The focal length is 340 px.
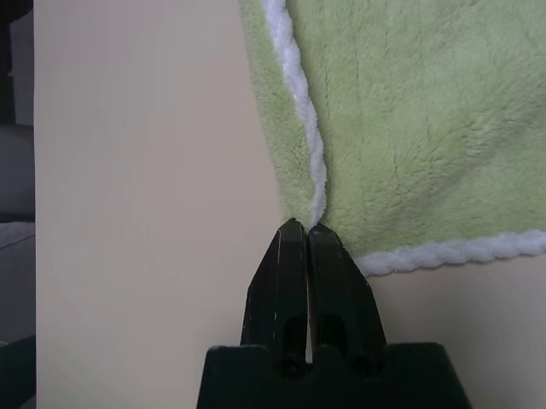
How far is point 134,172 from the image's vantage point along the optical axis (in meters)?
0.15

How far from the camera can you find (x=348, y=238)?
12.3 cm

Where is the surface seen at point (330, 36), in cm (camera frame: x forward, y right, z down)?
(13.0, 2.5, -6.6)

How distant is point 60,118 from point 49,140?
0.46 inches

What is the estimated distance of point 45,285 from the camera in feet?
0.49

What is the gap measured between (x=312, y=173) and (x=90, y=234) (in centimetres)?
10.3

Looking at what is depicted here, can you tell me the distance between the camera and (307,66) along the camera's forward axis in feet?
0.43

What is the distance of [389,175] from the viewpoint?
0.396ft

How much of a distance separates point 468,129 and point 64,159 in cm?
16.9

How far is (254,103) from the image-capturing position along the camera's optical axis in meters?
0.14

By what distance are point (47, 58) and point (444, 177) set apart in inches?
7.22

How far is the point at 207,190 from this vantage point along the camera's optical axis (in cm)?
14.4

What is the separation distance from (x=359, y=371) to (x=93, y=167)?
13.9 centimetres

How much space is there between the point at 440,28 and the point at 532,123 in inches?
1.91

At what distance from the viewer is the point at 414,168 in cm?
11.9

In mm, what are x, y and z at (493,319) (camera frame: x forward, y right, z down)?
(128, 88, 45)

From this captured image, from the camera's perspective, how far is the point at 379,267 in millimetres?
124

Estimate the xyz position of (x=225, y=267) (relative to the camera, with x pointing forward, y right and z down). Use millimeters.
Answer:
(141, -18, 27)
